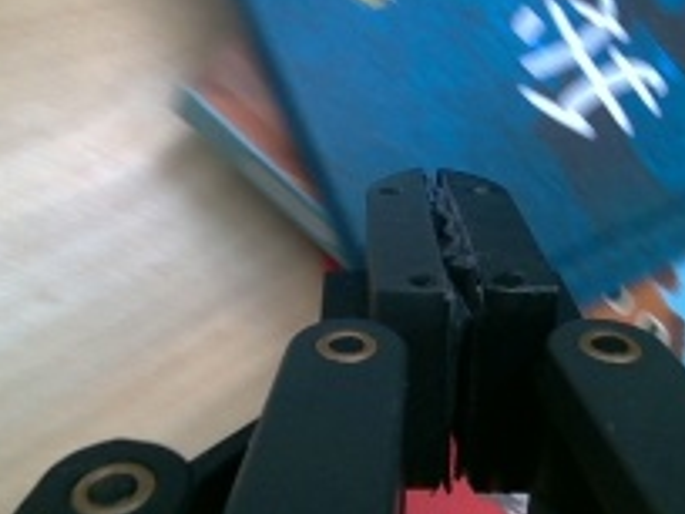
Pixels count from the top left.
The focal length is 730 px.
(1) I need the actual distance from the spot at (448, 388) to the spot at (673, 122), not the on-screen one.
Solution: 0.103 m
(2) Along the viewing direction, how far away is the spot at (599, 169)?
Solution: The camera is 0.138 m from the spot at (599, 169).
(3) Guess how far the spot at (555, 354) is from the lens.
Solution: Around 0.073 m.
(4) how far away is the spot at (179, 283) from the spot at (377, 25)
Solution: I'd say 0.061 m.
